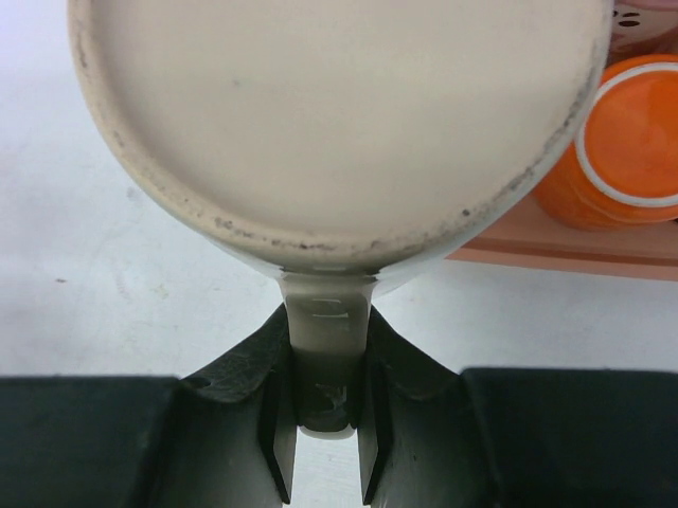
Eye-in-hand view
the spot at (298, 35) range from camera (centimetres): 7.1
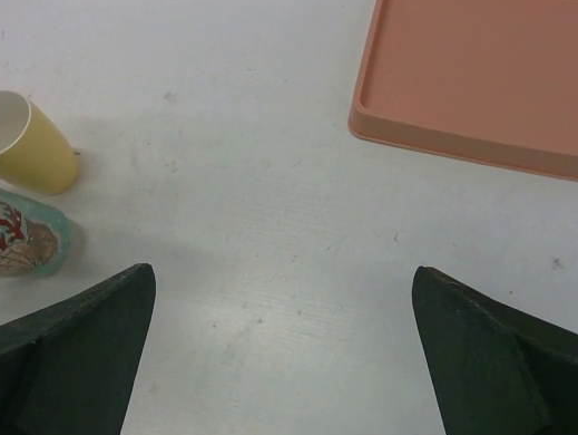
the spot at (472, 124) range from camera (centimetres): 43.9
